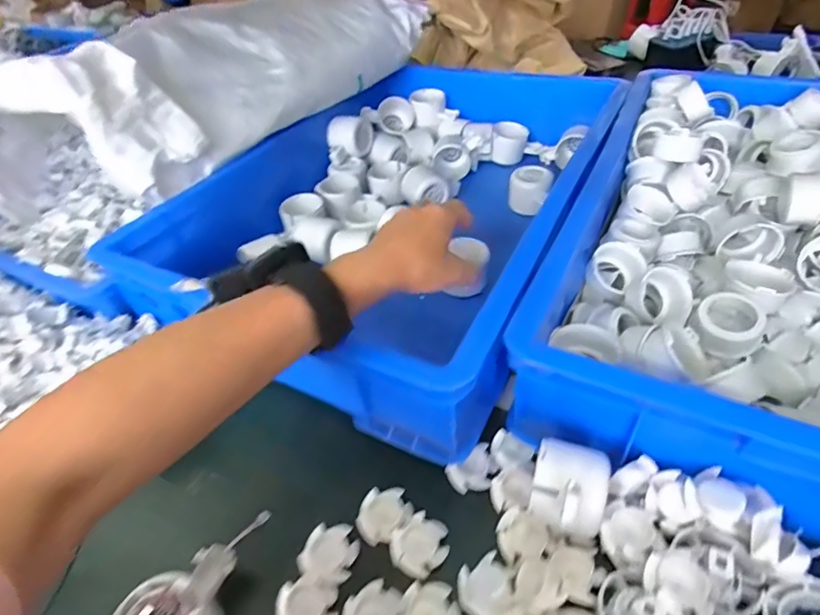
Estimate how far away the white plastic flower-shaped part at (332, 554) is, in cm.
36.0
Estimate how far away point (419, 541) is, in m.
0.349
